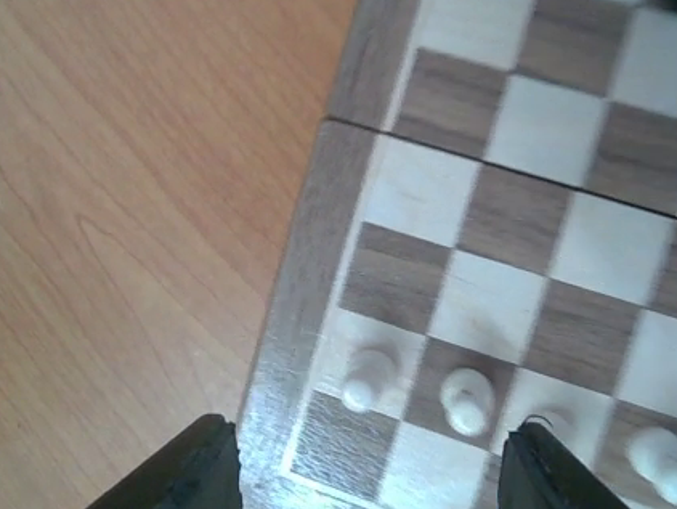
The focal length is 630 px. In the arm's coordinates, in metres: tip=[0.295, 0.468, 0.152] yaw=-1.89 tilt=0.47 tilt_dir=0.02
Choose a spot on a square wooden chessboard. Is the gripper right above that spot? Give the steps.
Square wooden chessboard: at (589, 196)
Going straight down, the gripper lands at: (432, 333)
Error right in the picture ≈ 0.048 m
Error up in the picture ≈ 0.044 m
Picture right, in the arm's axes = (cos(yaw), sin(yaw)) = (cos(-1.89), sin(-1.89)) = (-0.314, -0.949)
Picture up, in the arm's axes = (-sin(yaw), cos(yaw)) = (0.949, -0.314)
Move = error right × picture right + error up × picture up = 0.048 × (-0.314, -0.949) + 0.044 × (0.949, -0.314) = (0.027, -0.059) m
New position = tip + move = (0.295, 0.468) + (0.027, -0.059) = (0.322, 0.409) m
Length of the move = √(0.027² + (-0.059)²) = 0.065 m
Lined up (within 0.02 m)? 0.065 ≥ 0.02, so no
